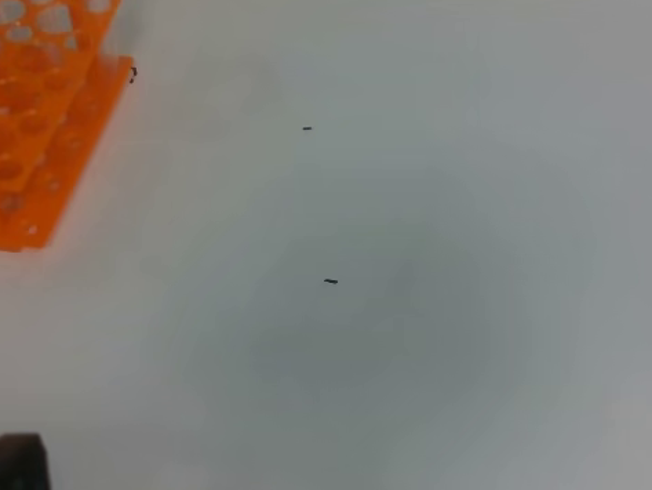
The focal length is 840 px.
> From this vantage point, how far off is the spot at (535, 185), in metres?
The depth is 0.524 m.
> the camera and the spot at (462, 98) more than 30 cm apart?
Yep
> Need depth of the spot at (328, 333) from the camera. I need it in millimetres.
Depth: 447 mm.
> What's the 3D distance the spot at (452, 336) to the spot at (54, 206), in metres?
Straight line: 0.236 m.
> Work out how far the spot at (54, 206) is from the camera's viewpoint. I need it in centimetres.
I'd say 48.3 cm.
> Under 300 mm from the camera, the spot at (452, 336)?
Nope
